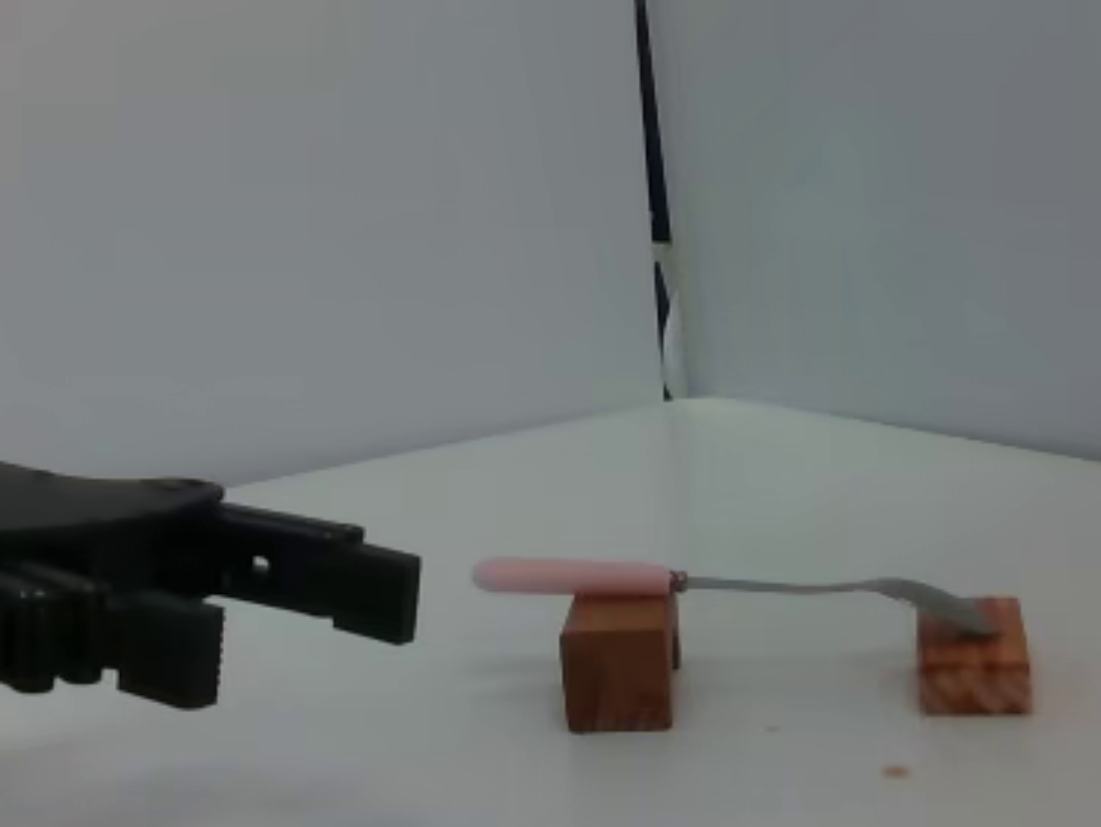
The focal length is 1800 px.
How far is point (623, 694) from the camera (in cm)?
49.4
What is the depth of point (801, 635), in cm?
56.8
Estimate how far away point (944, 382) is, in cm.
83.7
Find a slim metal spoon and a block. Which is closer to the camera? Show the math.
Slim metal spoon: at (513, 578), depth ≈ 53.9 cm
Block: at (968, 676), depth ≈ 48.7 cm
Compare the depths: 48.7 < 53.9
Closer: block
